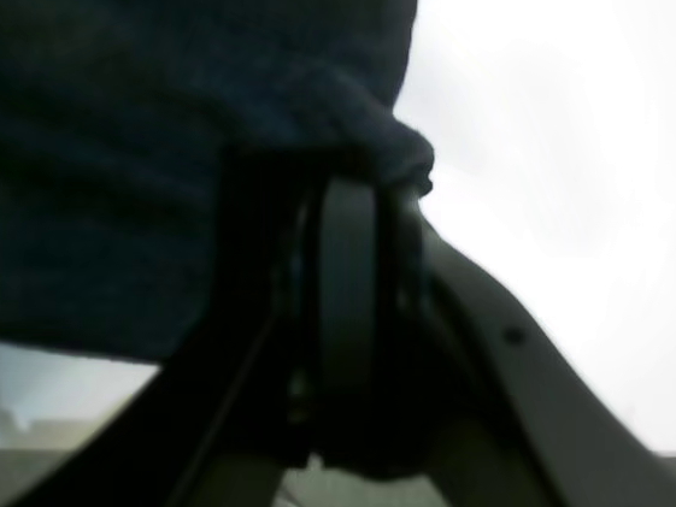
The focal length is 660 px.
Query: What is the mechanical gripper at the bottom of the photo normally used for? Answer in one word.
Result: Grasping
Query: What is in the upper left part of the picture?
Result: It is a piece of dark blue fabric.
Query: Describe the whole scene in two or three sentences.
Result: A dark gripper reaches up from the bottom of the frame and meets a piece of dark blue cloth that fills much of the upper left. The background is very bright and almost white, which leaves the cloth and gripper in shadow. A strip of grayish surface shows along the bottom edge.
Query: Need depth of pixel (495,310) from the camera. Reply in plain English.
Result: 3.3 inches or so.
